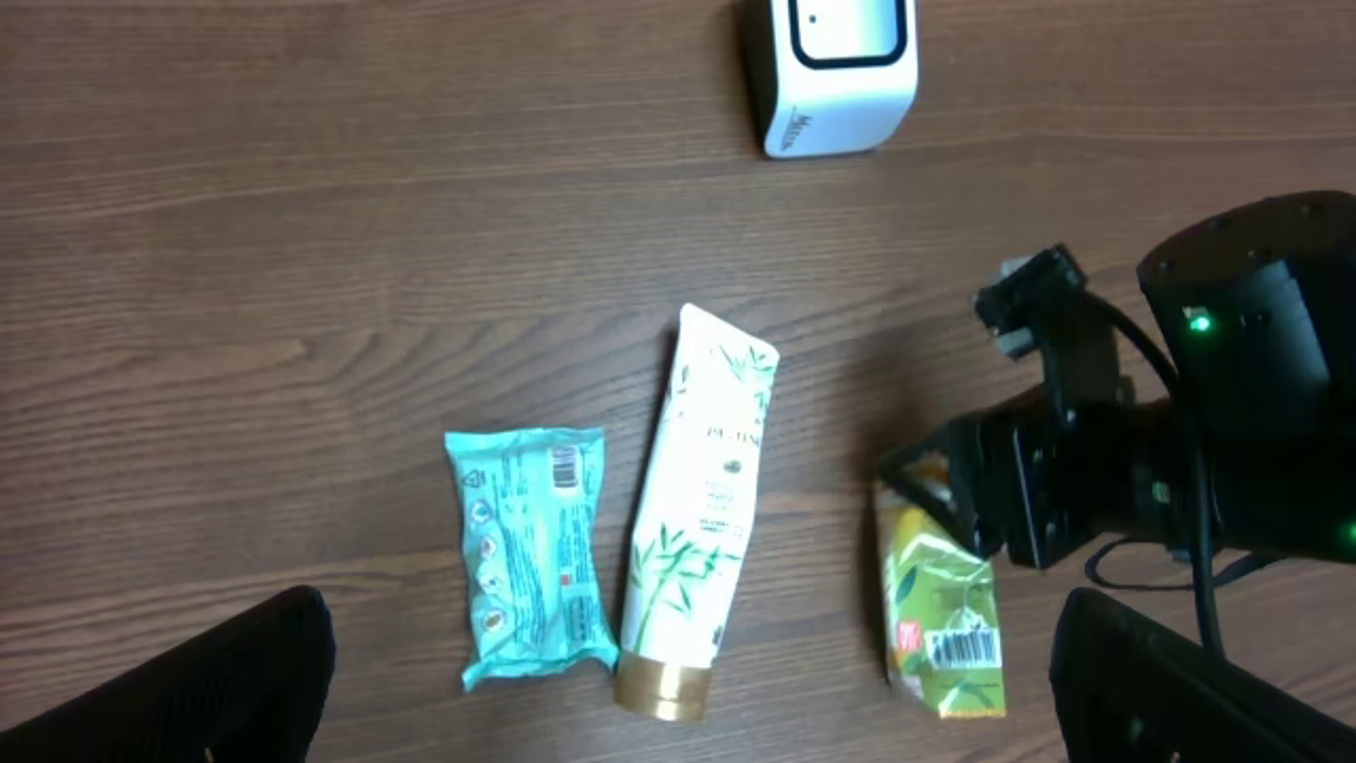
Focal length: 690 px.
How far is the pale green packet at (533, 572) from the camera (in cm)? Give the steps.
Physical size ≈ 12.5 cm
Opposite edges: (524, 432), (541, 675)
Size in pixels = √((541 - 524)² + (675 - 432)²) = 244 px
Depth = focal length × physical size / size in pixels = 690 × 12.5 / 244 = 35.3 cm
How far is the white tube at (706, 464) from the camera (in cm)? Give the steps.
Physical size ≈ 20.8 cm
Opposite edges: (652, 714), (736, 329)
Size in pixels = √((736 - 652)² + (714 - 329)²) = 394 px
Depth = focal length × physical size / size in pixels = 690 × 20.8 / 394 = 36.4 cm
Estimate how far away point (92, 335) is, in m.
0.363
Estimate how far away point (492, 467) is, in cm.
36.5
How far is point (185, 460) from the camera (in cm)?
35.9
